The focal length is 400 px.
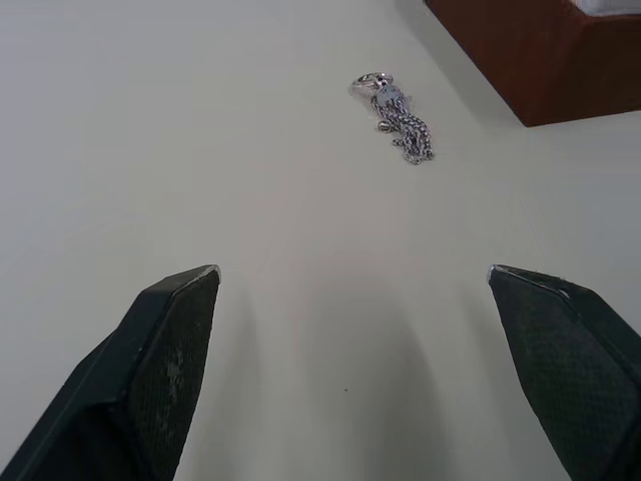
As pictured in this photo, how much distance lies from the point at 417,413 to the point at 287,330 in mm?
47

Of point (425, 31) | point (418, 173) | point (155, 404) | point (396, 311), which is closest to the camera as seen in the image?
point (155, 404)

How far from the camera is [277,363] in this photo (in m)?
0.123

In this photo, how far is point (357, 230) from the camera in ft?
0.502

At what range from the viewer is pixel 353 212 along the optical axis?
15.9cm

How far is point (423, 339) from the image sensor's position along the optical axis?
12.8cm

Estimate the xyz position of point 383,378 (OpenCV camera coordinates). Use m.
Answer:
(0.019, 0.043, 0.121)

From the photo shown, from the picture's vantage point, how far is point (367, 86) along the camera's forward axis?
0.662 ft

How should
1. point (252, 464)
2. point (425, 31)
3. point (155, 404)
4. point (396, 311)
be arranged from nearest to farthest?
point (155, 404) → point (252, 464) → point (396, 311) → point (425, 31)

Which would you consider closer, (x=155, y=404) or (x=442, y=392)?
(x=155, y=404)

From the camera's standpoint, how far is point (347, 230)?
0.153 m

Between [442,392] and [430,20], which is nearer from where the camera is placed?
[442,392]

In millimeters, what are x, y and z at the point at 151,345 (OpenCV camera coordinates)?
(-27, 17, 62)

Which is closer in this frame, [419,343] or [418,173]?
[419,343]

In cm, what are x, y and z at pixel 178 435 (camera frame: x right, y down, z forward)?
(-2.6, 3.6, 7.1)

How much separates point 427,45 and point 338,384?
19.9cm

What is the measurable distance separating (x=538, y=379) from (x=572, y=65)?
0.145 m

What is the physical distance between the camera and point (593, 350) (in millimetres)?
63

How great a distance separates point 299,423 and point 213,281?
5.0 centimetres

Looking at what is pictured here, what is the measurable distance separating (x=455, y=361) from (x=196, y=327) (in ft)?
0.270

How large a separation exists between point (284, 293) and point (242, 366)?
0.092ft

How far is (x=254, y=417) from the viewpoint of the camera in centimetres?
11.3

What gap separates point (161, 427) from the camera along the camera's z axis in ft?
0.210
